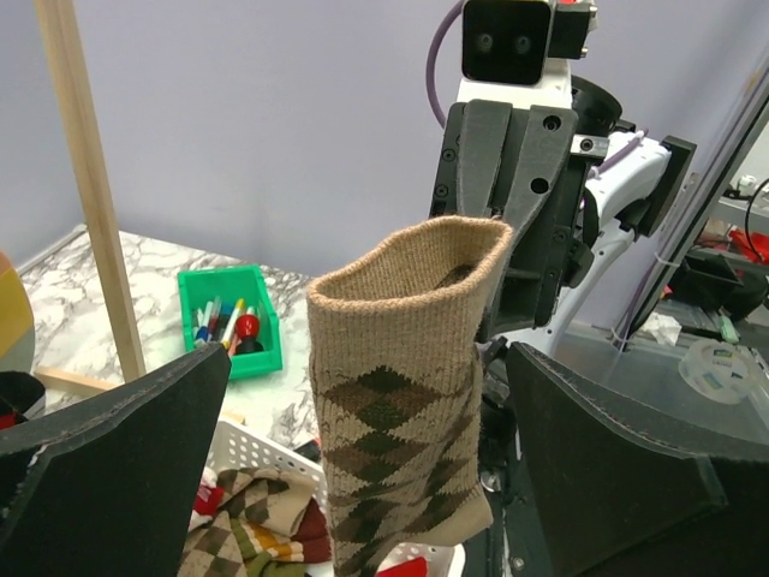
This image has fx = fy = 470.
(1) In mm, what are the coordinates of the tan argyle sock in a camera-aligned frame (x right, y down, z forward) whose origin is the gripper's fingertip point?
Solution: (9, -14, -40)
